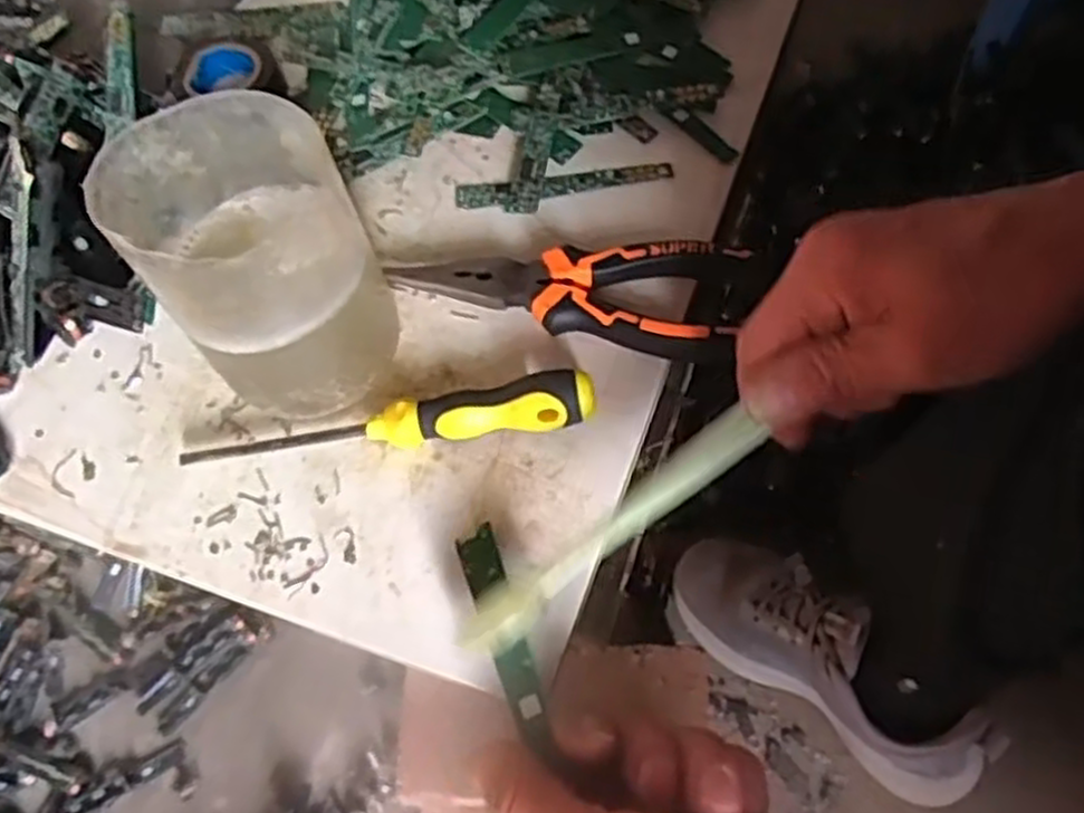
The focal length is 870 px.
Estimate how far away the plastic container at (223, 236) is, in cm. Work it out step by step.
Edges: (181, 101), (326, 419)
True span parallel to the image plane ≈ 12.6 cm
Span in pixels = √((326 - 181)² + (419 - 101)²) = 349 px
Depth = focal length × true span / span in pixels = 870 × 12.6 / 349 = 31.4 cm
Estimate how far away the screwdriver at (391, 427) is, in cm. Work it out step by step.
Edges: (180, 464), (592, 380)
True span parallel to the image plane ≈ 16.1 cm
Span in pixels = √((592 - 180)² + (464 - 380)²) = 420 px
Depth = focal length × true span / span in pixels = 870 × 16.1 / 420 = 33.4 cm
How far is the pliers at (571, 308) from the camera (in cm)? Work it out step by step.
Edges: (389, 281), (763, 284)
True span parallel to the image plane ≈ 15.4 cm
Span in pixels = √((763 - 389)² + (284 - 281)²) = 374 px
Depth = focal length × true span / span in pixels = 870 × 15.4 / 374 = 35.8 cm
